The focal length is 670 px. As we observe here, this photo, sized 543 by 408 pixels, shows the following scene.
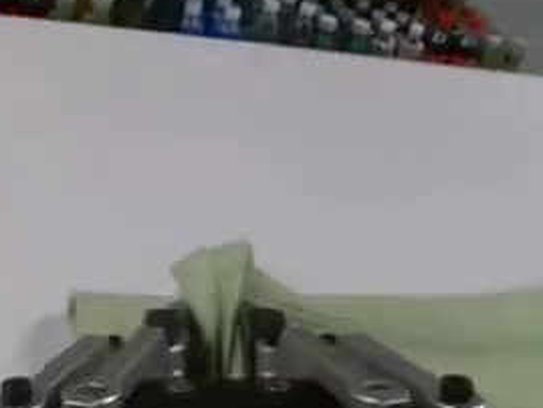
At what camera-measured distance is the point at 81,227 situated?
32.5cm

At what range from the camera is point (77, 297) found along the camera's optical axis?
0.274 metres

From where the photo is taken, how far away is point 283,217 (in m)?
0.384

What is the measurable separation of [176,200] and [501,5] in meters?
1.633

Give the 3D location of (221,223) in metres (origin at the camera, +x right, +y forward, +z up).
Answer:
(-0.028, 0.361, -0.010)

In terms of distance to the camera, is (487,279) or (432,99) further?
(432,99)

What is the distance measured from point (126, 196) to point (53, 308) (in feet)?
0.299

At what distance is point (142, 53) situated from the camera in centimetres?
50.2

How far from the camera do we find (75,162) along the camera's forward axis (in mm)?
367

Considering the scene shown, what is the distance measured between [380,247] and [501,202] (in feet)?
0.418

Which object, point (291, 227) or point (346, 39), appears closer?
point (291, 227)

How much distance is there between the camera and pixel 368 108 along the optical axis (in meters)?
0.535

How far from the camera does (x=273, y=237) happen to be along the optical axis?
36.5 centimetres

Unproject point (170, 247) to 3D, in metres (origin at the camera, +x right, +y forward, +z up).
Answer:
(-0.052, 0.334, -0.022)

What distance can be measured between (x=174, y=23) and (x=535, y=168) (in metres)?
0.834

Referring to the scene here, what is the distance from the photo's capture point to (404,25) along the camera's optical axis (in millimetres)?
1543

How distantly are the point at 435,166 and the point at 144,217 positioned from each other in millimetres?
230

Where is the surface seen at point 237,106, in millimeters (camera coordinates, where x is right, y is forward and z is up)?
(-26, 477, 71)

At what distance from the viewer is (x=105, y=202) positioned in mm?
347

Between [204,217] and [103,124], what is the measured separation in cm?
10.0

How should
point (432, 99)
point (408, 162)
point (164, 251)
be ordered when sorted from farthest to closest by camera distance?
1. point (432, 99)
2. point (408, 162)
3. point (164, 251)

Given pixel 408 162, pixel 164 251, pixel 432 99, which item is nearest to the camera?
pixel 164 251

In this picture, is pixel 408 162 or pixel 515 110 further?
pixel 515 110
